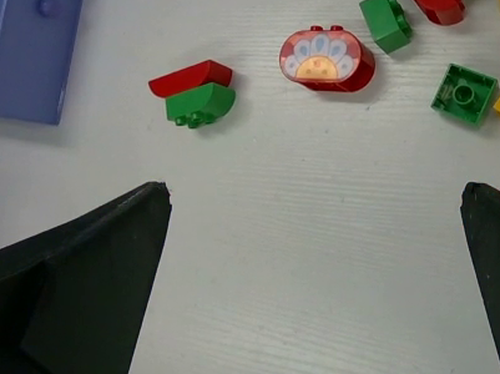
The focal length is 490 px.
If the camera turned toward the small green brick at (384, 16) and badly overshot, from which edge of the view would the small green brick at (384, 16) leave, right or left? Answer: left
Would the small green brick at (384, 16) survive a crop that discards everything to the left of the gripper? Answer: yes
